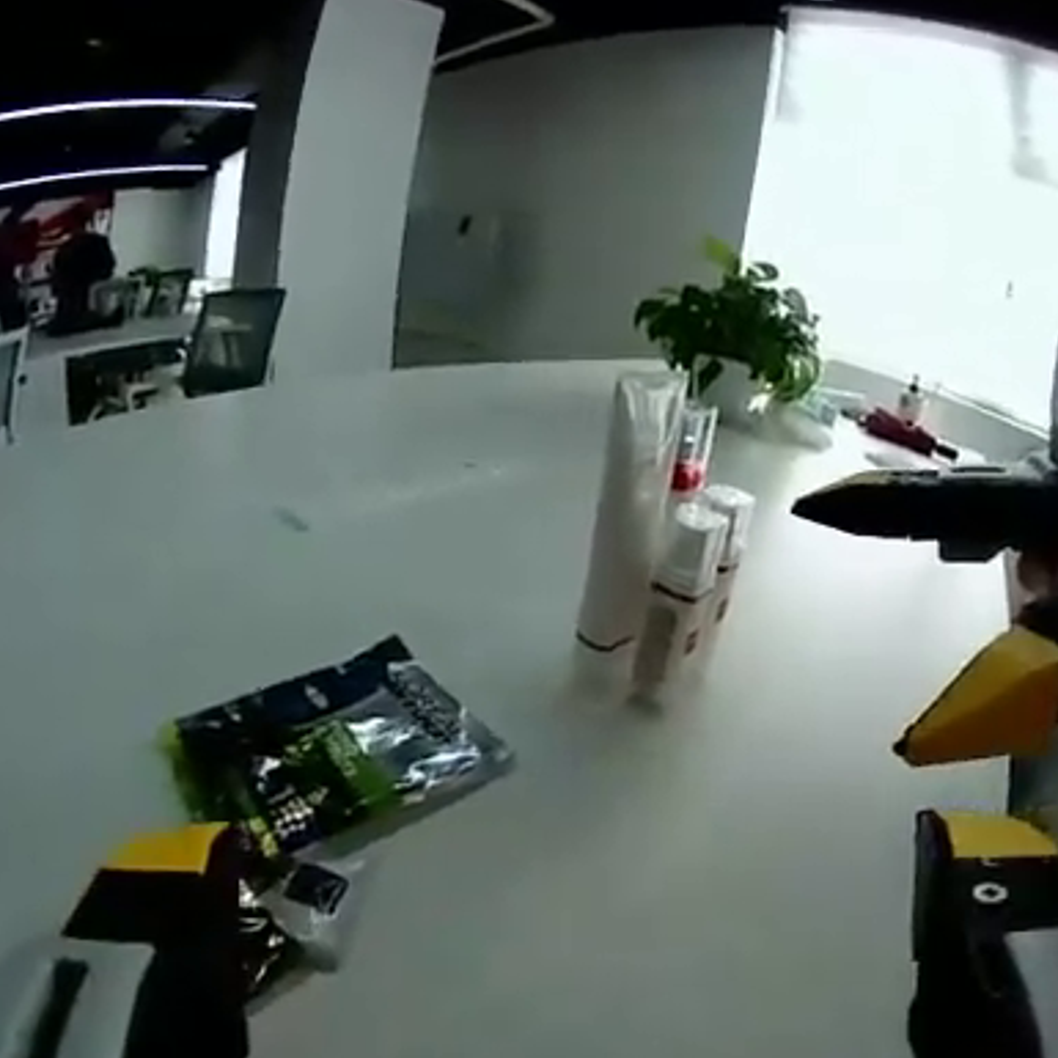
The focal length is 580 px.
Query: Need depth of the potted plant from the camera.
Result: 1.010 m
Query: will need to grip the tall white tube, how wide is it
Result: 0.035 m
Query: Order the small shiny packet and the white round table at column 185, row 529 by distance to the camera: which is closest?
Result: the small shiny packet
